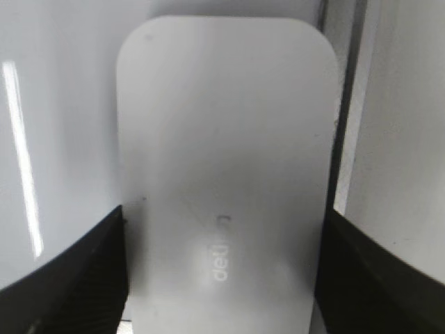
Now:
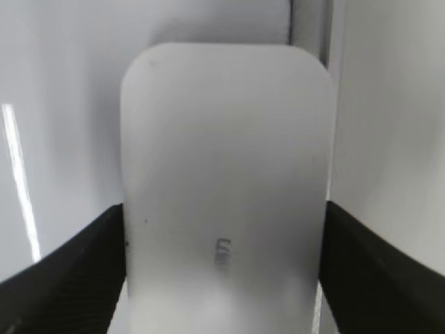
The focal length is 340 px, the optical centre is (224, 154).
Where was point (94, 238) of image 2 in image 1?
on the gripper
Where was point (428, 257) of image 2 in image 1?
out of view
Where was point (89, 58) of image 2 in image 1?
out of view
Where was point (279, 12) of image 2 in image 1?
out of view
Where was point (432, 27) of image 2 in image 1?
out of view
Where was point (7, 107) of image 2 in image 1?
out of view
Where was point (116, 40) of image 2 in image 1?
out of view
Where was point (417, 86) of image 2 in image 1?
out of view
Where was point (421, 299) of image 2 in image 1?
on the gripper
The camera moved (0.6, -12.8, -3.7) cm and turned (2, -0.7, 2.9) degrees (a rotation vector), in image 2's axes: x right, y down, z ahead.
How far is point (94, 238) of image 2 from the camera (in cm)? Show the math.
Same point in image 1: it moves with the camera, so can't triangulate
Depth ≈ 9.3 cm
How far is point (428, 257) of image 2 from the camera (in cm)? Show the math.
Same point in image 1: out of view, so can't triangulate
Depth ≈ 14.1 cm
